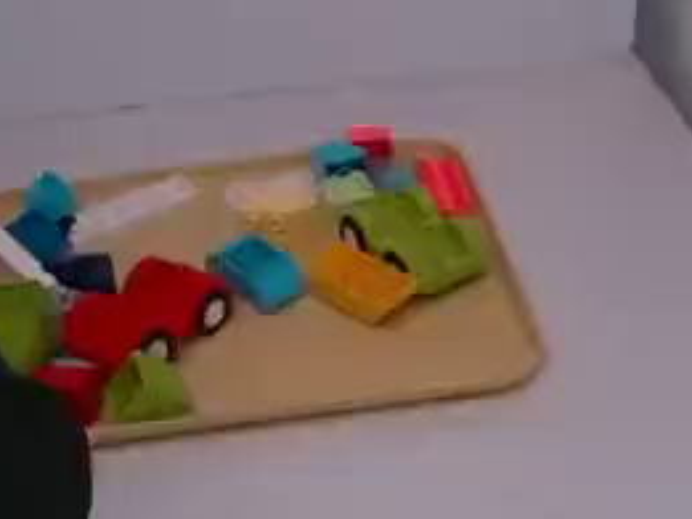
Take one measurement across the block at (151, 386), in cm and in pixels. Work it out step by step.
True size ≈ 4.4 cm
Edges: (106, 391), (185, 383)
Apparent size = √((185 - 106)² + (391 - 383)²) = 79 px
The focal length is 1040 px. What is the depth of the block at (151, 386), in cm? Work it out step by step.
Distance from the camera = focal length · true size / apparent size = 1040 · 4.4 / 79 = 57.9 cm
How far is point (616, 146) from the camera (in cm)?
77.5
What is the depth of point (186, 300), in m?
0.605
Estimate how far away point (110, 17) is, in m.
0.840
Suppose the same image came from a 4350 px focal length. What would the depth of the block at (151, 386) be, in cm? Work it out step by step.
Distance from the camera = focal length · true size / apparent size = 4350 · 4.4 / 79 = 242.3 cm
